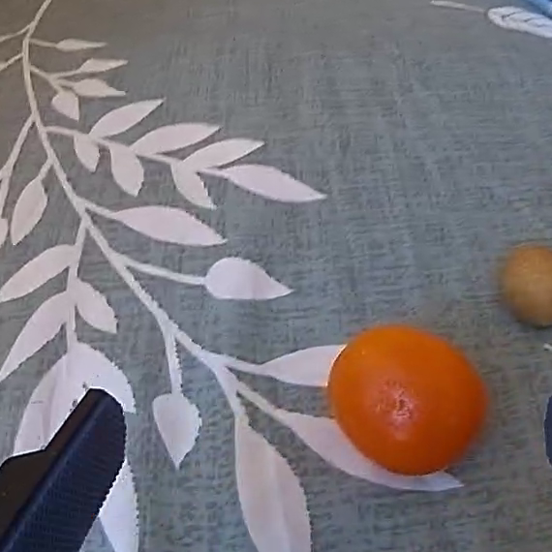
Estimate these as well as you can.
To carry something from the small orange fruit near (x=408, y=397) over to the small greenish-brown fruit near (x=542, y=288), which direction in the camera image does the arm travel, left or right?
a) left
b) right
b
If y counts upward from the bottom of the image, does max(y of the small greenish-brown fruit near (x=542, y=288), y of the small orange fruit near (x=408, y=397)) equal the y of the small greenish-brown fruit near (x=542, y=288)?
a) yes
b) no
a
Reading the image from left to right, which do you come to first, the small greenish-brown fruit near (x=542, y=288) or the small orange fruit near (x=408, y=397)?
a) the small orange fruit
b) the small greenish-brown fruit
a
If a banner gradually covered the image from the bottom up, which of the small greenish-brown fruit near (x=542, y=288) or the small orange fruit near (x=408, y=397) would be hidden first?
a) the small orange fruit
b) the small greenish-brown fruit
a
